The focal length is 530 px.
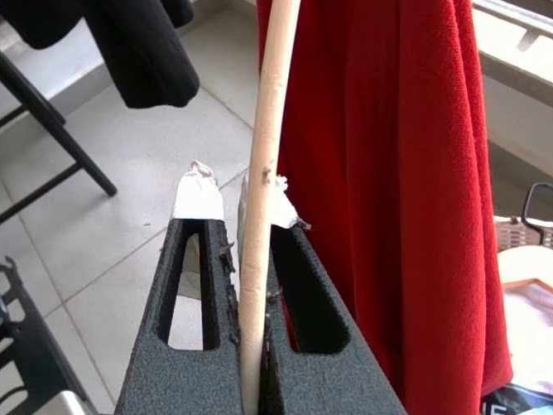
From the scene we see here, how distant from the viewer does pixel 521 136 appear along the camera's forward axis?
102.6 centimetres

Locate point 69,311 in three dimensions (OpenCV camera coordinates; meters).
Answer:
(-0.479, 0.241, 1.187)

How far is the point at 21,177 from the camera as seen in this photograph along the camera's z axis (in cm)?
152.1

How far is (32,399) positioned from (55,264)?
82.8 cm

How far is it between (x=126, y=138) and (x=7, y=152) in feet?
1.404

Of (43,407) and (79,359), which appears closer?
(43,407)

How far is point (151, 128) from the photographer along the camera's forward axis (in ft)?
4.941

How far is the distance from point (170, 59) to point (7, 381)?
0.411 m

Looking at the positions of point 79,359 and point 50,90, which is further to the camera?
point 50,90

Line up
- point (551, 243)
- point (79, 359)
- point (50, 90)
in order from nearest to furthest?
point (551, 243), point (79, 359), point (50, 90)

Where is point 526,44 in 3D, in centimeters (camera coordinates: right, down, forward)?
(39.5, -26.3, 94.0)

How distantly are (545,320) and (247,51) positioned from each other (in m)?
1.191

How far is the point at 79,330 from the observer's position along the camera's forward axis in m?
1.149

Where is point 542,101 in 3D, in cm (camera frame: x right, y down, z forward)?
(41.0, -16.7, 91.9)

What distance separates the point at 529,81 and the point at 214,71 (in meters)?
0.911

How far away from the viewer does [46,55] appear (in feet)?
4.995

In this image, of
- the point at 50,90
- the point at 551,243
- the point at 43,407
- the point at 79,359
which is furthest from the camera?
the point at 50,90

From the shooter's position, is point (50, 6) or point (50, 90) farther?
point (50, 90)

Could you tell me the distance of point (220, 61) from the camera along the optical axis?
161.0cm

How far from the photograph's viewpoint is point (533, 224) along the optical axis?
27.02 inches

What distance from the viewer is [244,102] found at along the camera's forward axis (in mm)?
1474

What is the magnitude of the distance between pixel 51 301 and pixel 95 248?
164 mm

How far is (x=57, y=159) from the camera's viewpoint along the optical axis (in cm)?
153.6
